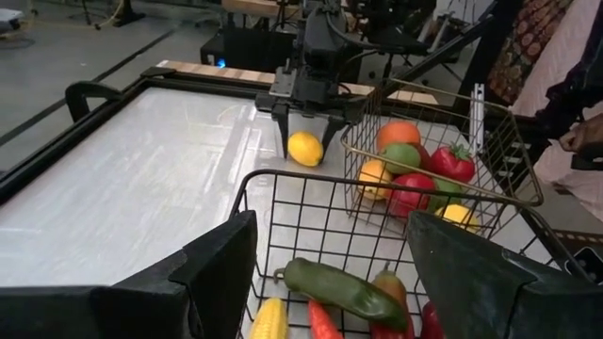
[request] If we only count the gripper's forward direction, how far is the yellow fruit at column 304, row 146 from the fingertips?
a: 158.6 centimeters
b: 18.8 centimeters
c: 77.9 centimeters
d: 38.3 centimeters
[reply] d: 38.3 centimeters
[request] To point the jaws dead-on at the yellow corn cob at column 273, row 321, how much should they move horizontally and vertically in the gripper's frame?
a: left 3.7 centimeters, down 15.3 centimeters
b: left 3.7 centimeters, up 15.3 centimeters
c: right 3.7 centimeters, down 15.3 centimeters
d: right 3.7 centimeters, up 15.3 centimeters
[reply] a: left 3.7 centimeters, down 15.3 centimeters
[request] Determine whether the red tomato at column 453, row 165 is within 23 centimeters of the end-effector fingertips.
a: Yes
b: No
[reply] b: No
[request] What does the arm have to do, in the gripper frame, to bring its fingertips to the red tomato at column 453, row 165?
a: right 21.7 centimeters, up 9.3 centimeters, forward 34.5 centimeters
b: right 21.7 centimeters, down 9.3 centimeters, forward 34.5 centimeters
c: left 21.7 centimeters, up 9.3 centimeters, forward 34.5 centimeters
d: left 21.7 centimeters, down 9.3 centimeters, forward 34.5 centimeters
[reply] b: right 21.7 centimeters, down 9.3 centimeters, forward 34.5 centimeters
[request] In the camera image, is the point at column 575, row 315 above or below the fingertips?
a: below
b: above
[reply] a: below
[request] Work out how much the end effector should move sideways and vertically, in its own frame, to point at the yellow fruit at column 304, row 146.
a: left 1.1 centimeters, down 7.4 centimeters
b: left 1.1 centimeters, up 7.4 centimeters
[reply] a: left 1.1 centimeters, down 7.4 centimeters
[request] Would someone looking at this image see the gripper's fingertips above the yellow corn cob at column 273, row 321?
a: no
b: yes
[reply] b: yes
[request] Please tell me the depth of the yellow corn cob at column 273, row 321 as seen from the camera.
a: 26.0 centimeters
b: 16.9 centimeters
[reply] a: 26.0 centimeters
